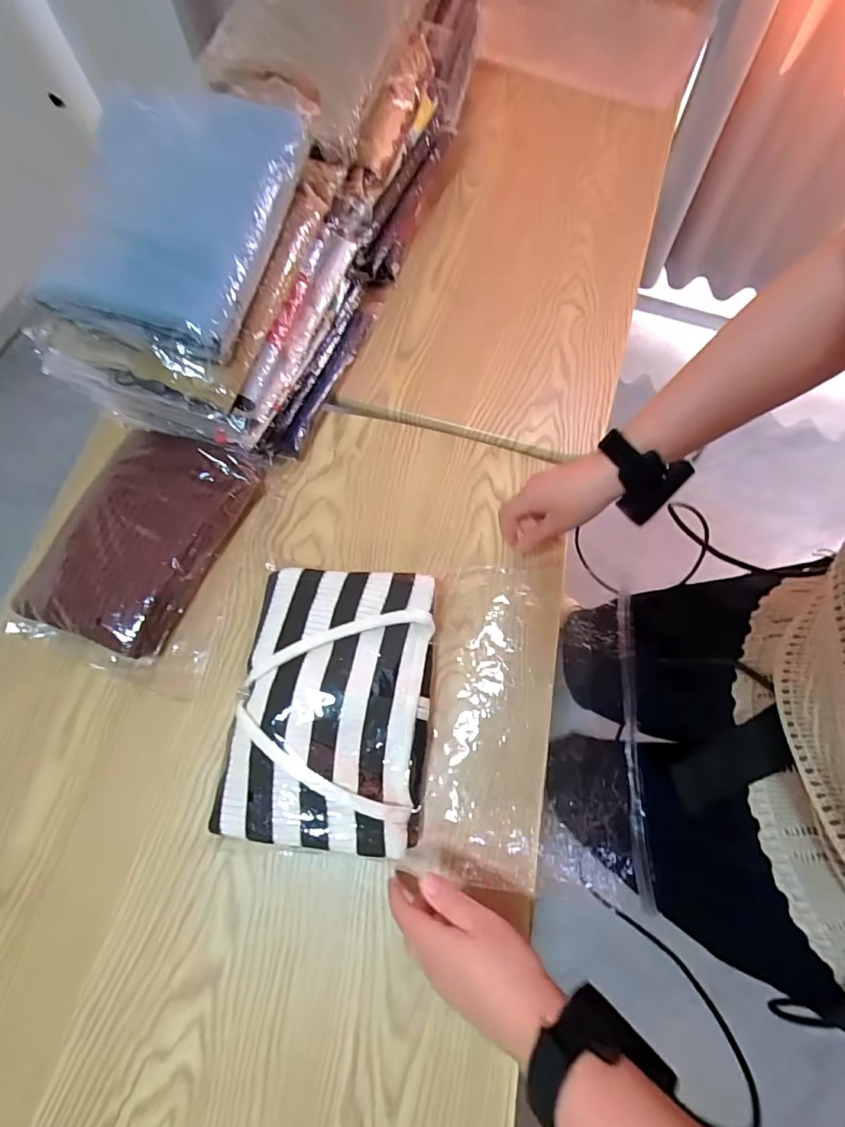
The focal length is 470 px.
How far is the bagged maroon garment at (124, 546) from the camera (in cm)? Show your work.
Edge pixels: (205, 443), (83, 639)
True size ≈ 24.7 cm
Size in the image = √((205 - 83)² + (639 - 443)²) = 231 px
Distance = focal length × true size / size in the image = 470 × 24.7 / 231 = 50.3 cm
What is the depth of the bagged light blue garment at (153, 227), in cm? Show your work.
Edge pixels: (226, 94), (127, 342)
True size ≈ 23.2 cm
Size in the image = √((226 - 127)² + (342 - 94)²) = 267 px
Distance = focal length × true size / size in the image = 470 × 23.2 / 267 = 40.8 cm
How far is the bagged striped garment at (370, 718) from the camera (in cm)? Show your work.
Edge pixels: (207, 822), (618, 905)
True size ≈ 38.8 cm
Size in the image = √((618 - 207)² + (905 - 822)²) = 419 px
Distance = focal length × true size / size in the image = 470 × 38.8 / 419 = 43.5 cm
